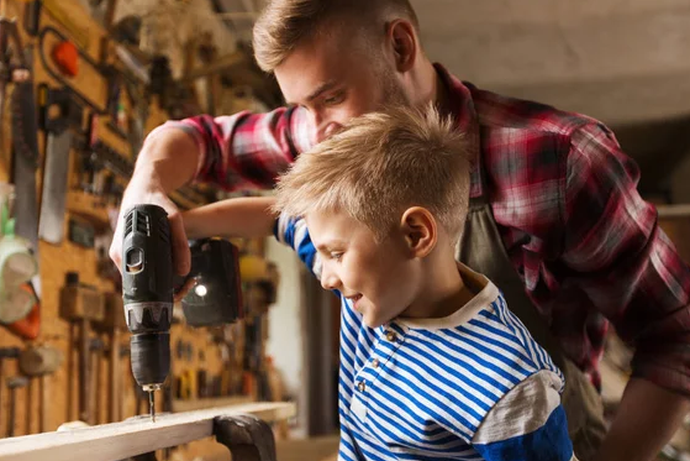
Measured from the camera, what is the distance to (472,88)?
1418 millimetres

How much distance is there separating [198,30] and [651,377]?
3.25 metres

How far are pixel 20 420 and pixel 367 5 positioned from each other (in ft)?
5.36

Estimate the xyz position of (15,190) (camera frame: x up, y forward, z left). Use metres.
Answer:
(0.12, 2.06, 0.96)

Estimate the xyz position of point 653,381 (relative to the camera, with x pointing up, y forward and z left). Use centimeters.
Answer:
(-26, 124, -54)

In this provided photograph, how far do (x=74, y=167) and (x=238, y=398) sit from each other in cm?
233

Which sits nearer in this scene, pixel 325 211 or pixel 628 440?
pixel 325 211

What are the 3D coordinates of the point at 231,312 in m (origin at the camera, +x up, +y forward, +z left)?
(-0.16, 1.40, 0.23)

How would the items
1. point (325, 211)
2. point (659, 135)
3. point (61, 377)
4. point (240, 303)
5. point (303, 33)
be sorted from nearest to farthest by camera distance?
1. point (325, 211)
2. point (303, 33)
3. point (240, 303)
4. point (61, 377)
5. point (659, 135)

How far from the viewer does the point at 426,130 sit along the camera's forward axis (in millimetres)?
1033

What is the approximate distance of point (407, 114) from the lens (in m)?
1.05

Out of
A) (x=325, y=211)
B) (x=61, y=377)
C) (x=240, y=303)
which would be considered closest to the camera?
(x=325, y=211)

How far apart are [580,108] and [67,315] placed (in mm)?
3956

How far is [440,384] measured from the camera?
94 centimetres

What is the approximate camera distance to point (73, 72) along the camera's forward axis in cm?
244

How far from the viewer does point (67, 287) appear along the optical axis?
2.40 meters

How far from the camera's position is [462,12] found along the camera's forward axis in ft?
13.1

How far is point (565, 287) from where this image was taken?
54.3 inches

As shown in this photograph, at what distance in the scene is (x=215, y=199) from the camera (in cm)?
418

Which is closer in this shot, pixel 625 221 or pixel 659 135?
pixel 625 221

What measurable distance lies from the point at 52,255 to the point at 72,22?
807 mm

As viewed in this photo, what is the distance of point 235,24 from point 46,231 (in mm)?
2679

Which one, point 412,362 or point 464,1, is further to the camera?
point 464,1
